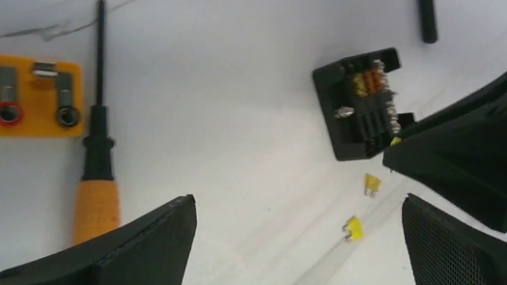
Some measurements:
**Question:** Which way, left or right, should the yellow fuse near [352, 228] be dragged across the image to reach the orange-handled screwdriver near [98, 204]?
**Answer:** left

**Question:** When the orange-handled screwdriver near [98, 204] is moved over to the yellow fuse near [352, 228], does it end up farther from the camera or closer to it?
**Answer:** farther

